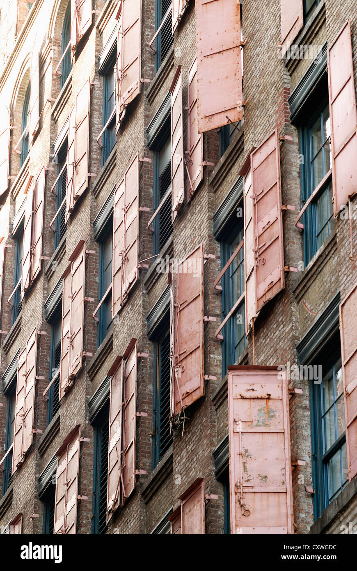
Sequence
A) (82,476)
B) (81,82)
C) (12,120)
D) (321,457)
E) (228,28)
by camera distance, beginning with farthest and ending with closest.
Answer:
(12,120), (81,82), (82,476), (228,28), (321,457)

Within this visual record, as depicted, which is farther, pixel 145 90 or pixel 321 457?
pixel 145 90

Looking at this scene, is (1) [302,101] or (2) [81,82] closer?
(1) [302,101]

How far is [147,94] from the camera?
24547 millimetres

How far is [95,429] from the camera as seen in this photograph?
24.4 metres

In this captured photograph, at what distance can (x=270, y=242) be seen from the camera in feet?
55.7

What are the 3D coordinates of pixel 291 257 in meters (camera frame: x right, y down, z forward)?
(1.52, -0.37, 16.77)

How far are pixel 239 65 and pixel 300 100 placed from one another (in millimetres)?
2603

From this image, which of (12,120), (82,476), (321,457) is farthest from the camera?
(12,120)

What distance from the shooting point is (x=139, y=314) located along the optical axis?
22.4 metres

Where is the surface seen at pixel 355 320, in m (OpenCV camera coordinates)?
(2.01, 0.39, 14.16)

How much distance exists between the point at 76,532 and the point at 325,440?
9077 millimetres

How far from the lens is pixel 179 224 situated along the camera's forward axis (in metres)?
21.2

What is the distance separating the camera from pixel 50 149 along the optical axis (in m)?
31.9

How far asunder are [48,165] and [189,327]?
1331cm

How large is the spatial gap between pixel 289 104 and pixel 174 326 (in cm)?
417

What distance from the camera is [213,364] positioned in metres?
18.9

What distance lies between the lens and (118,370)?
22656 millimetres

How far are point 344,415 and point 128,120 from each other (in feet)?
40.1

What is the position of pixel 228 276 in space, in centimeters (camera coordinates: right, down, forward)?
(77, -14, 1936)

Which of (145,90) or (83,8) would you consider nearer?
(145,90)

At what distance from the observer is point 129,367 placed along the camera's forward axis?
2200 cm

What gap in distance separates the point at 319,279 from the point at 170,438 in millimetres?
5460
